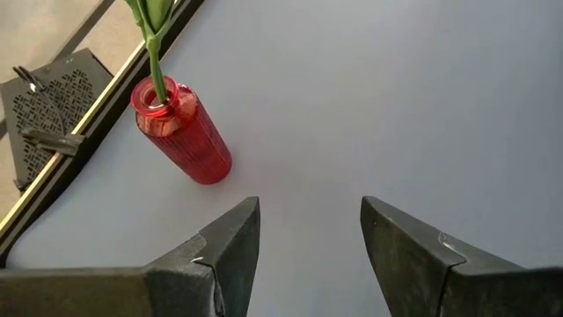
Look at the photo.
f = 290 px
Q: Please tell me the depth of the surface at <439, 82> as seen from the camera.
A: Approx. 34.9 centimetres
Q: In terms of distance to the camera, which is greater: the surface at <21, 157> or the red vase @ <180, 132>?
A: The surface at <21, 157>
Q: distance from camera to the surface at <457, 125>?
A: Approx. 32.6 centimetres
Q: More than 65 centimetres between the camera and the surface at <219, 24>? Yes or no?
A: No
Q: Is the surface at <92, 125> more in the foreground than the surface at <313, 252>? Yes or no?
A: No
